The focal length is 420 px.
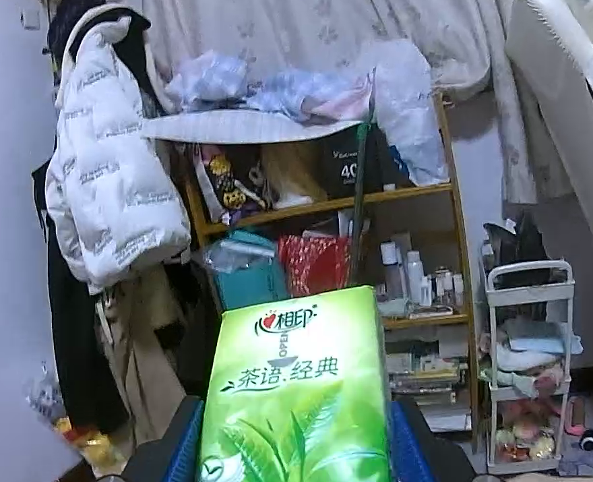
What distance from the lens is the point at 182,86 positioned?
1.069 m

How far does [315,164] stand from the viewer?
3.467ft

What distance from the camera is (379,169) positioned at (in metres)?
0.991

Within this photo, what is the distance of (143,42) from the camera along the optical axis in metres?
1.149

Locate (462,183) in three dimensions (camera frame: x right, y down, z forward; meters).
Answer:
(0.480, -0.177, 1.142)

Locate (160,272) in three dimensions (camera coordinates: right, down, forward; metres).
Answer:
(-0.399, 0.086, 1.177)

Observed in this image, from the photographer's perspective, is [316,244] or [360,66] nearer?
[316,244]

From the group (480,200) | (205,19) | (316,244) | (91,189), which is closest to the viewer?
(91,189)

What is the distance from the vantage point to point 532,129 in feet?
3.147

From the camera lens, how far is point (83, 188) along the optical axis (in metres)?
0.850

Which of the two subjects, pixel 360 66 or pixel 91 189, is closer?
pixel 91 189

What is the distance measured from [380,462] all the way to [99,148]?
3.195 feet

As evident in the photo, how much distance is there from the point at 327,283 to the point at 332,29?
80.9 centimetres

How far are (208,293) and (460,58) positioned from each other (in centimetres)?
104.3

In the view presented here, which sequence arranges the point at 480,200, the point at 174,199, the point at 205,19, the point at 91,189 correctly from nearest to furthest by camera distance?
the point at 91,189
the point at 174,199
the point at 480,200
the point at 205,19

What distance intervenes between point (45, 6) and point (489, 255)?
187.5cm

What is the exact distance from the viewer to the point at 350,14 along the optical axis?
1184 millimetres

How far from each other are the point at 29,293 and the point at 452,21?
4.926ft

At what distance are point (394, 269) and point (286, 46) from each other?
0.792 metres

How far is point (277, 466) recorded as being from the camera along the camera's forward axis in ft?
0.286

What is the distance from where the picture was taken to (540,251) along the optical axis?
0.739 metres

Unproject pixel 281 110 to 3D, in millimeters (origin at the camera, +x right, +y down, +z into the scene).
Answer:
(-39, -340, 1048)

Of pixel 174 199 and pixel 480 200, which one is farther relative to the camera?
pixel 480 200
